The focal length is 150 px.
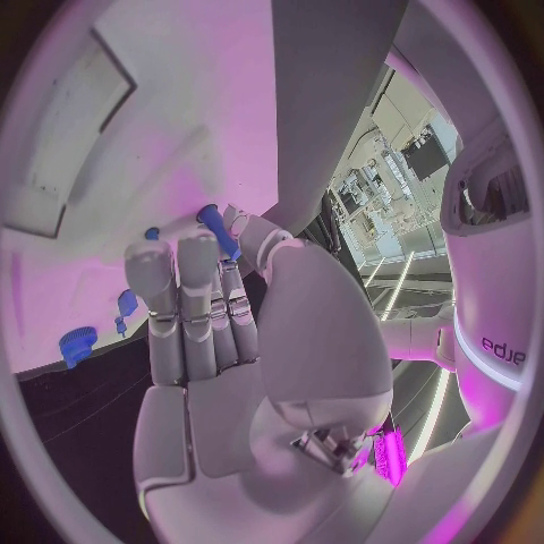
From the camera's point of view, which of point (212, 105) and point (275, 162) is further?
point (275, 162)

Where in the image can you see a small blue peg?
(218, 230)

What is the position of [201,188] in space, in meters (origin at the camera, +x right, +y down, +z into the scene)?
(-0.051, -0.051, 0.106)

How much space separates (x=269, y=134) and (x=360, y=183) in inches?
137.56

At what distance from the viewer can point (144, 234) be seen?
0.094 metres

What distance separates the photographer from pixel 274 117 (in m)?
0.094

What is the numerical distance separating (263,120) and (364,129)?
236.9 centimetres

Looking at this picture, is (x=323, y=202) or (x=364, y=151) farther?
(x=364, y=151)

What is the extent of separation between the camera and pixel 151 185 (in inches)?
2.79

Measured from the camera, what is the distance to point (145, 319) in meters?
0.241

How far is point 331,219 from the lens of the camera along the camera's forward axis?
600 mm

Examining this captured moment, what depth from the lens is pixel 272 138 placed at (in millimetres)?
113

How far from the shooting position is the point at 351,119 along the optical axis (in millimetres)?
150

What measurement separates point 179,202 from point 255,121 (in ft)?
0.239

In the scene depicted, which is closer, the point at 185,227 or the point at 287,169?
the point at 185,227

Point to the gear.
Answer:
(76, 343)

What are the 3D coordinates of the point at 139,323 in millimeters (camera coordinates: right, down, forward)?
(-252, 84, 235)

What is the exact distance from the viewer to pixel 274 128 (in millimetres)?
105

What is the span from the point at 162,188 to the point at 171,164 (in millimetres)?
15
